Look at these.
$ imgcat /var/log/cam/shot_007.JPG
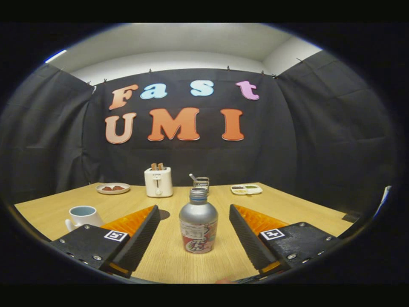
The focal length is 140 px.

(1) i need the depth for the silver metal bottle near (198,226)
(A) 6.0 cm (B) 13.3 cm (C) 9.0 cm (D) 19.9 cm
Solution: D
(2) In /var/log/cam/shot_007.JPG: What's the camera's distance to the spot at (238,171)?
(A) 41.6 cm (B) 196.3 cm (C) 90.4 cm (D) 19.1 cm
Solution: C
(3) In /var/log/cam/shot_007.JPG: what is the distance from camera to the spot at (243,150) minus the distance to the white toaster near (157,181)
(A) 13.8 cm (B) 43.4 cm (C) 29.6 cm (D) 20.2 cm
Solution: C
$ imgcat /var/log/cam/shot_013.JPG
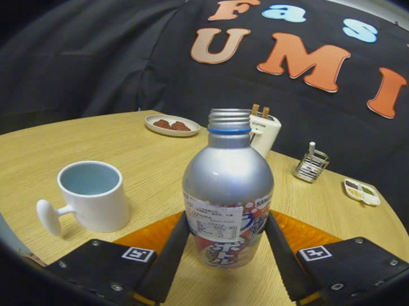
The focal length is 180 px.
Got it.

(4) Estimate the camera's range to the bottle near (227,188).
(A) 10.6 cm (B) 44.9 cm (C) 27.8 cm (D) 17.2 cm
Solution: A
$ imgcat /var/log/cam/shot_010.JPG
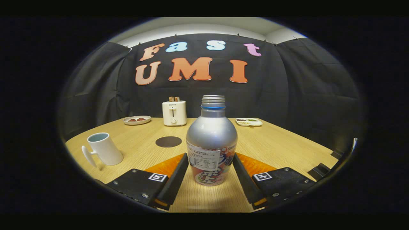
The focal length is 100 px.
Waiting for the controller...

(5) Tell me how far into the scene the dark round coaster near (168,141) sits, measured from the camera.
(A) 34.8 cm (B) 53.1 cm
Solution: A
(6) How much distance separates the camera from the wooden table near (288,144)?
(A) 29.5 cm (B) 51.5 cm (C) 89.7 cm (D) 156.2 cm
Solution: A
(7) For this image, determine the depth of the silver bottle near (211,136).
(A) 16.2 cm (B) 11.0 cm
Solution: B
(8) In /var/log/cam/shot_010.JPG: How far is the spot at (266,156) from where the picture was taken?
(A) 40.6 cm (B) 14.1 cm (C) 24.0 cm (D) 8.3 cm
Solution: C
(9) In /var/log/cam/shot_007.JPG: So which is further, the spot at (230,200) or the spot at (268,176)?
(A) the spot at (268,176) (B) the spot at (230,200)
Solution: A
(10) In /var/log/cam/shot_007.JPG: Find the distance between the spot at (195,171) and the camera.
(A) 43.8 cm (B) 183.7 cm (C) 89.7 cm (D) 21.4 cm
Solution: C
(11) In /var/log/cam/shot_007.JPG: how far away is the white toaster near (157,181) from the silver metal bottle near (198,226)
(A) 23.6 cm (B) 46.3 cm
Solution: B
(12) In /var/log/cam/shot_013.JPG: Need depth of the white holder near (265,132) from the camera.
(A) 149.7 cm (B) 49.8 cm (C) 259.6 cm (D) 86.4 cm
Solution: B
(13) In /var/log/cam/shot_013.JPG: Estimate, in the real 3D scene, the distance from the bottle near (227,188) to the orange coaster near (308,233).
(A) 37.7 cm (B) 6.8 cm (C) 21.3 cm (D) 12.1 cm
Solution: B
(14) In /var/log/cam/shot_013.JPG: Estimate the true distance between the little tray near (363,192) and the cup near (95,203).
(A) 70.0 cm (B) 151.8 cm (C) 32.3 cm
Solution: A
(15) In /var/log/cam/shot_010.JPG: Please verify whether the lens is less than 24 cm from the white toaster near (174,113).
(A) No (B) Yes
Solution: A
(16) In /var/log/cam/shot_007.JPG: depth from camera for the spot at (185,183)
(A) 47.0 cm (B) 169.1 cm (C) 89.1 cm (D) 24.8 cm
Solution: C
